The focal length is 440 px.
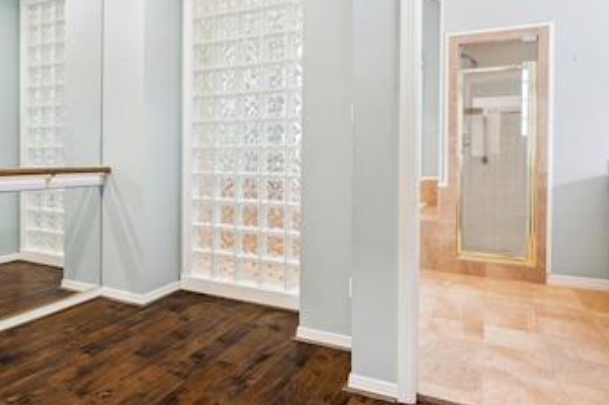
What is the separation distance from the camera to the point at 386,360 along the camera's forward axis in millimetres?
2144

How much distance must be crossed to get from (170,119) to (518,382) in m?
2.67

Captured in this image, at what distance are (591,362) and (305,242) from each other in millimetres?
1591

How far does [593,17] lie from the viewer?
12.2 ft

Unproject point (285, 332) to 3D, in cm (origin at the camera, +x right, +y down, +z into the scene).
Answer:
(-14, 78, 282)

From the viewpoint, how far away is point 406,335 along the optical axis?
6.84 ft

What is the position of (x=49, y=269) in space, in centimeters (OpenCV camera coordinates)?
(-188, 48, 308)

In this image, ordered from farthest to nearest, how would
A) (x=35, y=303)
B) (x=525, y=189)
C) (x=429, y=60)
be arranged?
(x=429, y=60)
(x=525, y=189)
(x=35, y=303)

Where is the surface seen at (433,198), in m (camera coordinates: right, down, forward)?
(1.43, -0.08, 5.37)

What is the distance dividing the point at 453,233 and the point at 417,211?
2488mm

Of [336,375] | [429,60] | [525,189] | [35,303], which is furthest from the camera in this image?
[429,60]

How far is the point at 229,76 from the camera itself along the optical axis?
3.18 metres

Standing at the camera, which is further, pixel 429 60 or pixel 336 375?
pixel 429 60

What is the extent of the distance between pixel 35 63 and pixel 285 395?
2634 mm

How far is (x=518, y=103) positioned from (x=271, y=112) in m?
2.33

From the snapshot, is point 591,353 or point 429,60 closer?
point 591,353

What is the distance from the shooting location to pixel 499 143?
4.20 metres

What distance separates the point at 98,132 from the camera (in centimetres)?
312

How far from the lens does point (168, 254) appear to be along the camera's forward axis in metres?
3.34

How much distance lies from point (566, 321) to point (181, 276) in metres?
2.68

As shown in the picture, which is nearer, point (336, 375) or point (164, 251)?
point (336, 375)

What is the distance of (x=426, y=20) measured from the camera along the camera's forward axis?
6166 millimetres

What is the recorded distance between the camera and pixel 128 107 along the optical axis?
302 cm
